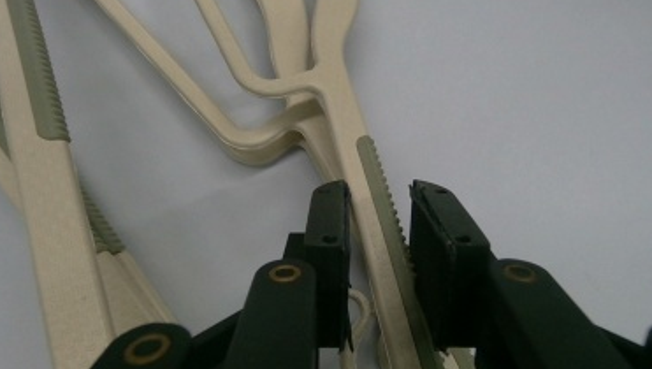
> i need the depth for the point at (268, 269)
approx. 7.1 centimeters
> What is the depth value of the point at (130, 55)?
approx. 14.4 centimeters
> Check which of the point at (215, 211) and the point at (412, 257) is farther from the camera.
the point at (215, 211)
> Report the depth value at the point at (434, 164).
approx. 14.3 centimeters
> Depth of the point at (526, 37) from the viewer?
approx. 17.3 centimeters
